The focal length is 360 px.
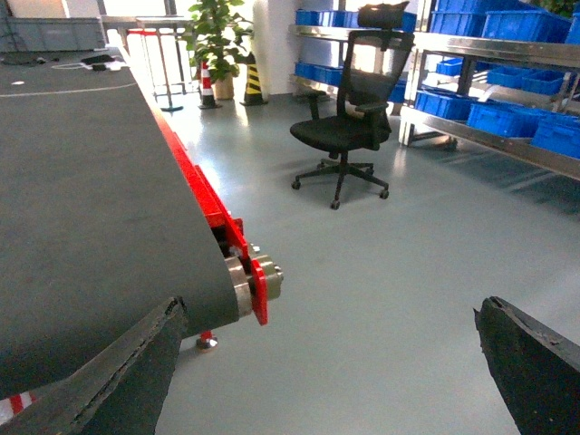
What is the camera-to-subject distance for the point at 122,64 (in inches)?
77.55

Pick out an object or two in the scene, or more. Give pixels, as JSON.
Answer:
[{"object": "grey floor", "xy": [381, 273]}]

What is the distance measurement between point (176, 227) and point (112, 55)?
2.193 meters

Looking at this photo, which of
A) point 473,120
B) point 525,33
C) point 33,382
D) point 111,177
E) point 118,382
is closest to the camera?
point 118,382

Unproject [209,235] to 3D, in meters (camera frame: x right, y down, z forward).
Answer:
(-0.126, 0.015, 0.537)

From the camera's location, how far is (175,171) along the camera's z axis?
746mm

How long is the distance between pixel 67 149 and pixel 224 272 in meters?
0.636

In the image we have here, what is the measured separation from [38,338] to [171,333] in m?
0.392

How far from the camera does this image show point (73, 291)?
0.431 metres

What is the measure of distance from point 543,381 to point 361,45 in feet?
8.450

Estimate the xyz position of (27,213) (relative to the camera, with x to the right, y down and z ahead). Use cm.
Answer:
(-43.5, -1.9, 59.0)

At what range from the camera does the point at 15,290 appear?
0.429 meters

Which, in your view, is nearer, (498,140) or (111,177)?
(111,177)

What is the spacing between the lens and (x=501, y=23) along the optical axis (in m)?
2.185

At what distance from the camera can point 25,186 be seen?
680 mm

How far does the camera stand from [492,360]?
0.305ft

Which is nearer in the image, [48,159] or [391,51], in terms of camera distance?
[48,159]

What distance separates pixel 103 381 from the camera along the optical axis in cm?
6.8
